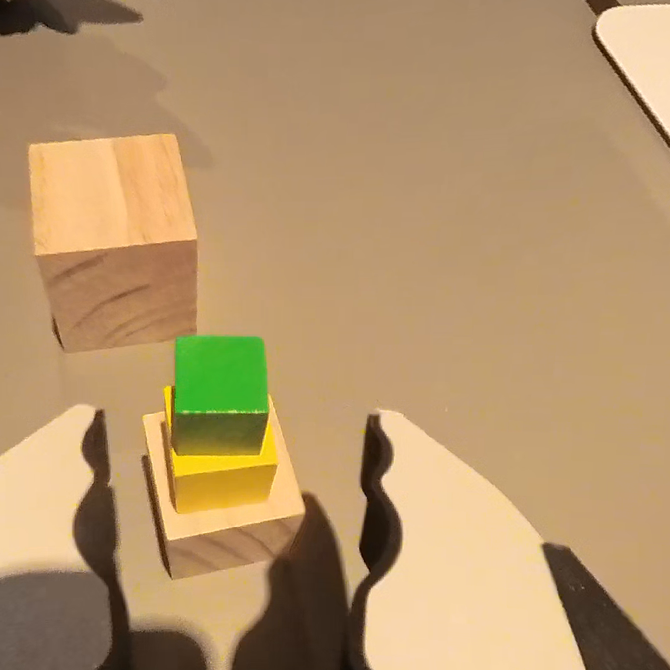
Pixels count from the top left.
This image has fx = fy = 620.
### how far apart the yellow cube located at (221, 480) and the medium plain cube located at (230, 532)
Around 2.3 cm.

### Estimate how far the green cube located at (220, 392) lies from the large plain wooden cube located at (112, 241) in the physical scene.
Around 8.9 cm.

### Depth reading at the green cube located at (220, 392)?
Around 12.9 cm.

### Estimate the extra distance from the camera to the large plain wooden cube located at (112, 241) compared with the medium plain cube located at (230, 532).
Around 3.5 cm.

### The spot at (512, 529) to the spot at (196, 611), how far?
Around 12.1 cm.

